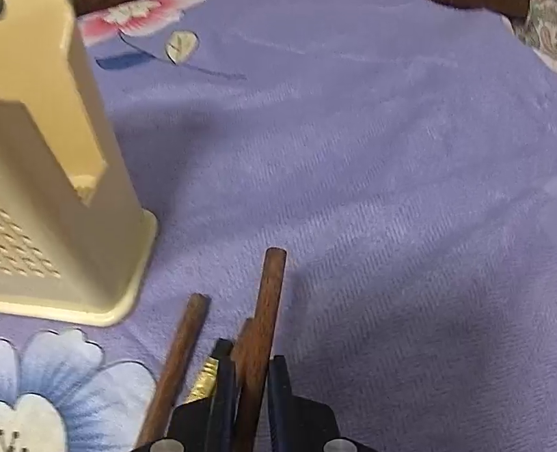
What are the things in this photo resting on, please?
A purple cloth with a floral pattern
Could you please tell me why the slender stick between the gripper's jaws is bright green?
The stick between the gripper's jaws is actually brown, not bright green.
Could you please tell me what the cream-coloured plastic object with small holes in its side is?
A holder, possibly for utensils
Is the brown chopstick seen at (260, 339) or the point at (199, 202) the nearer one?
brown chopstick seen at (260, 339)
